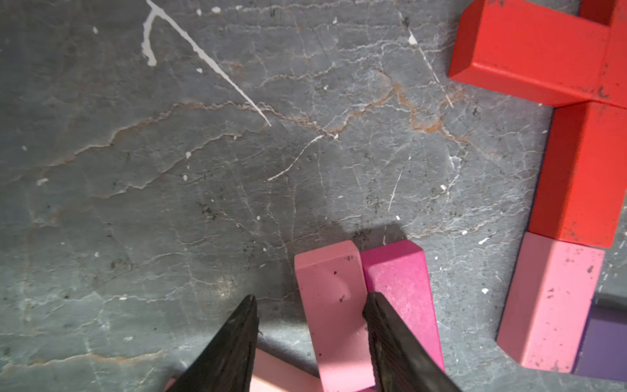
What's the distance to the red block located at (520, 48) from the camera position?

0.092m.

